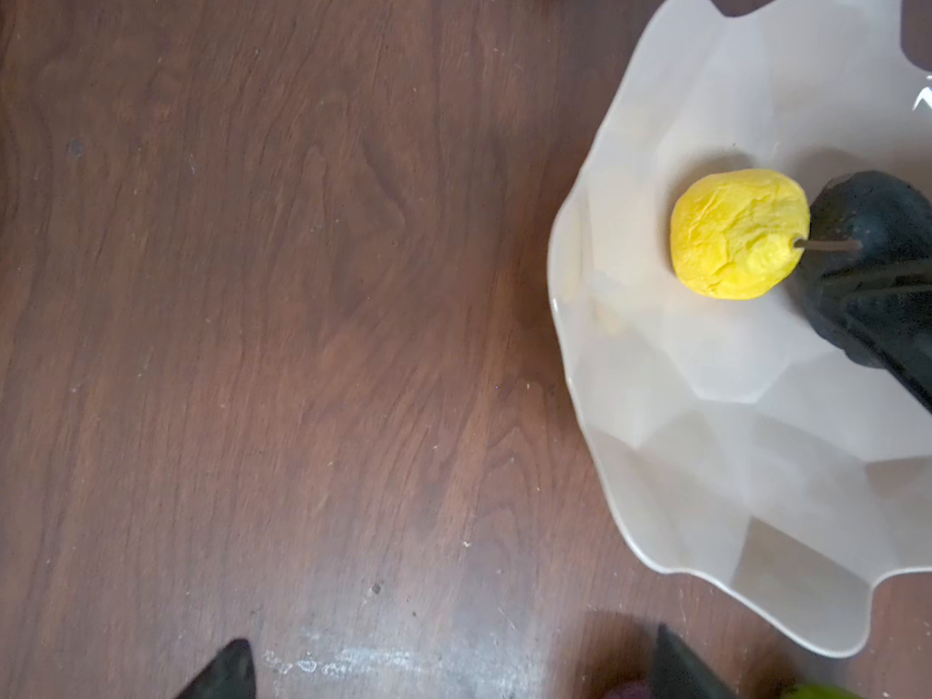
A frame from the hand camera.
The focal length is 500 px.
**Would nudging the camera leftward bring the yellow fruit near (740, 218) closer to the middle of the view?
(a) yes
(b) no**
b

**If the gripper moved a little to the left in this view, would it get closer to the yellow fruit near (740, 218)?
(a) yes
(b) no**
b

